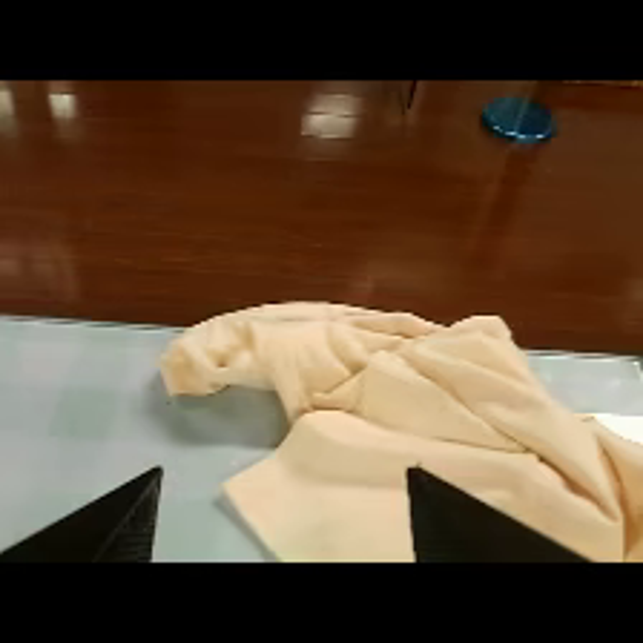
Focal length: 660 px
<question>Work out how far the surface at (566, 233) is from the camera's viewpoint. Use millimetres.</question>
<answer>594 millimetres</answer>
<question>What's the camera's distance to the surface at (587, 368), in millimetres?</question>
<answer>487 millimetres</answer>
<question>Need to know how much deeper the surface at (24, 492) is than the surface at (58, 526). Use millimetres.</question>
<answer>242 millimetres</answer>
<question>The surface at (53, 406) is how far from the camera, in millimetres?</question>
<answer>432 millimetres</answer>
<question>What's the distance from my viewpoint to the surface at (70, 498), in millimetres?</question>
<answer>390 millimetres</answer>
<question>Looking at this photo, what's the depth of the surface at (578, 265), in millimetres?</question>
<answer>567 millimetres</answer>
